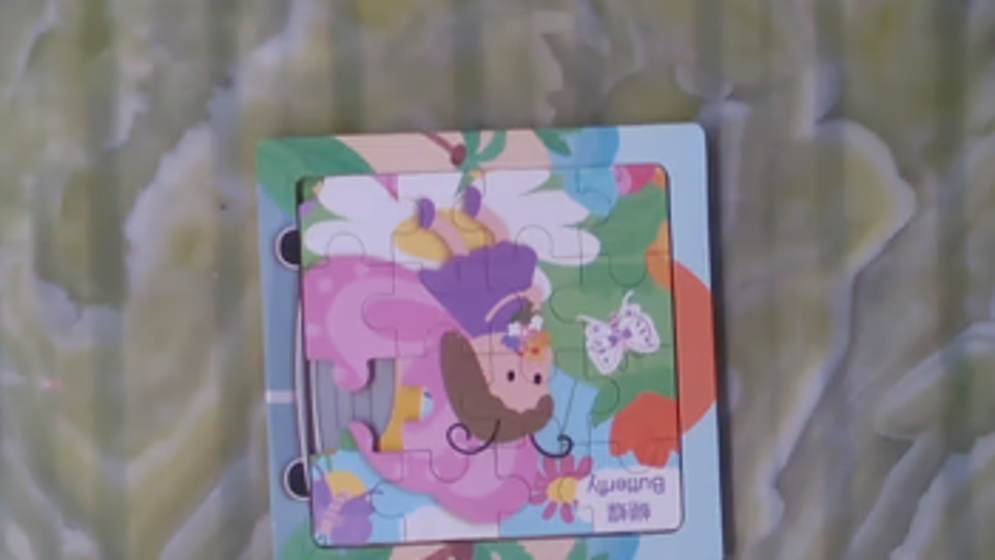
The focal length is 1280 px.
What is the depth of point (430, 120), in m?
0.424
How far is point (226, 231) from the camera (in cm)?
42.3
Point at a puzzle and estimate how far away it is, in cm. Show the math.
Position in the image: (487, 257)
Endpoints: (269, 364), (715, 345)
Apparent size = √((715 - 269)² + (364 - 345)²) = 446 px
Real size ≈ 14.6 cm
Depth = focal length × real size / apparent size = 1280 × 14.6 / 446 = 41.9 cm
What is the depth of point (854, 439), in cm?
42.5
